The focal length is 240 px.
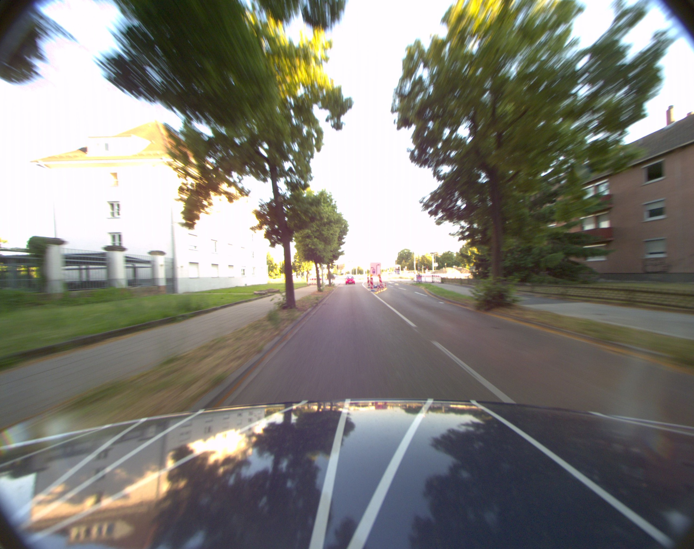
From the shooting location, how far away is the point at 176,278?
21.2m

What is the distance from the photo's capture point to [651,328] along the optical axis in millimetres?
6164

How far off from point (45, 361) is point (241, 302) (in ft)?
31.9

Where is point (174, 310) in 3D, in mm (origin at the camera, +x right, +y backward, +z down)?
(-7165, -10016, 1359)

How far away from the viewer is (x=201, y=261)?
971 inches

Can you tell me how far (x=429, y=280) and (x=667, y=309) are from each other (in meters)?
25.8

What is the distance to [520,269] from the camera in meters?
20.0

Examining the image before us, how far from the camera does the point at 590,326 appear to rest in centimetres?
647

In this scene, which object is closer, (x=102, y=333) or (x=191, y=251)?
(x=102, y=333)

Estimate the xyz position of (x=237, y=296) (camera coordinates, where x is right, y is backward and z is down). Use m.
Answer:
(-8.21, -18.00, 1.40)

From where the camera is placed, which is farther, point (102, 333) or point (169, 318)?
point (169, 318)

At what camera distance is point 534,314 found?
8275 millimetres

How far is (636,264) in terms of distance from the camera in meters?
18.9

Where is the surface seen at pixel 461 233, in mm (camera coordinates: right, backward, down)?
(5166, -11136, -1988)

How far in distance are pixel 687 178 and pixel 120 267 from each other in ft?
123

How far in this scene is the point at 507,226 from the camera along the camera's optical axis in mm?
10826

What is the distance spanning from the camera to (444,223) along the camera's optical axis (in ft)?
33.4

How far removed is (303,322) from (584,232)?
88.2 feet

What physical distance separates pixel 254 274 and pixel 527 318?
1464 inches

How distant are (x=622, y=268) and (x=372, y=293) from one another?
67.5 ft

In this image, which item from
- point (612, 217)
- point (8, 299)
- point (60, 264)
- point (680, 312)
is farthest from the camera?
point (612, 217)

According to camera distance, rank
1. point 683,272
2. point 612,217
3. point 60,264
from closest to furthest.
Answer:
point 60,264, point 683,272, point 612,217

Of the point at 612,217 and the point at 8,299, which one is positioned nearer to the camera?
the point at 8,299
